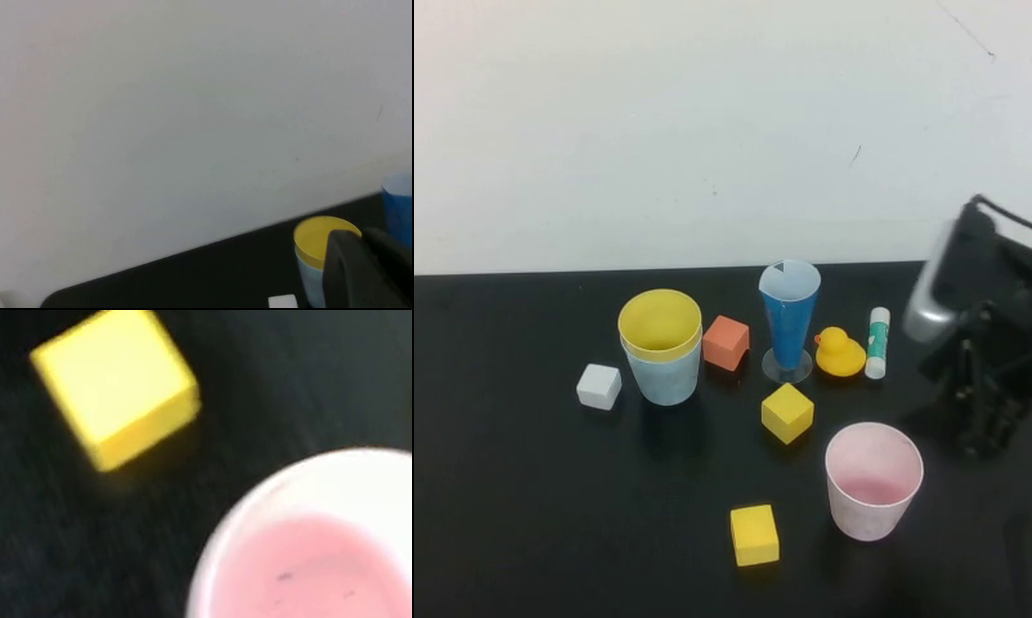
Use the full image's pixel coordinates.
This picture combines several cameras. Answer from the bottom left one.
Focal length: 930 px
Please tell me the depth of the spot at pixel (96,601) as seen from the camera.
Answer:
35.0 cm
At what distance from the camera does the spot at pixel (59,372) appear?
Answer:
33.6 cm
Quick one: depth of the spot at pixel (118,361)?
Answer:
33.5 cm
